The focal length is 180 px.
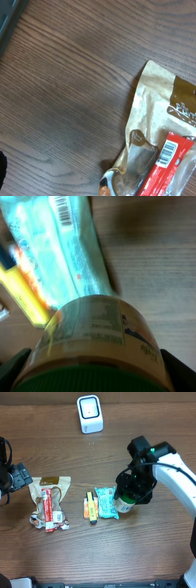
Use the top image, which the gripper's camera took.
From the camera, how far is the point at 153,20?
23.7 centimetres

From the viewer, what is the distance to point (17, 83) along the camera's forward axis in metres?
0.250

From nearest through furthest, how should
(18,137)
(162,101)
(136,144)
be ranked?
1. (162,101)
2. (136,144)
3. (18,137)

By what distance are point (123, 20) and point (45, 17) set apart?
0.347 feet

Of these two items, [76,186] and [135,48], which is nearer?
[135,48]

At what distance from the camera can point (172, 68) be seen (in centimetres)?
24.1

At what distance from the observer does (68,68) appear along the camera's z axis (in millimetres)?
246

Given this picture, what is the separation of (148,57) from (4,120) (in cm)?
22.2

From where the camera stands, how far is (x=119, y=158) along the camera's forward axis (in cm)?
25.0

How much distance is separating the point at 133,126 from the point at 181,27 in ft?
0.485

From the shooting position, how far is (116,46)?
24.1cm

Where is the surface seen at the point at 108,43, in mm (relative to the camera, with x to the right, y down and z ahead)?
(14, -74, 241)

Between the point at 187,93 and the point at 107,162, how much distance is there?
5.75 inches

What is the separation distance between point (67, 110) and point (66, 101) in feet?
0.041

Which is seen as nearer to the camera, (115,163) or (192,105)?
(192,105)

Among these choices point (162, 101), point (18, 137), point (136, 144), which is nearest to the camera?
point (162, 101)

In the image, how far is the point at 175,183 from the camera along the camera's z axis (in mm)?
219

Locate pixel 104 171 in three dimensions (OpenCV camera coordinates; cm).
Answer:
(0.9, 10.7, 25.8)

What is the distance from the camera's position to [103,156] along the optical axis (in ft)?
0.839

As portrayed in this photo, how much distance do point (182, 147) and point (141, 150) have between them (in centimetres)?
5.3

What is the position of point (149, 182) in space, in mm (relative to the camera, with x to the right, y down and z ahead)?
(61, 102, 211)

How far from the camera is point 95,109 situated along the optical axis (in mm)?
250
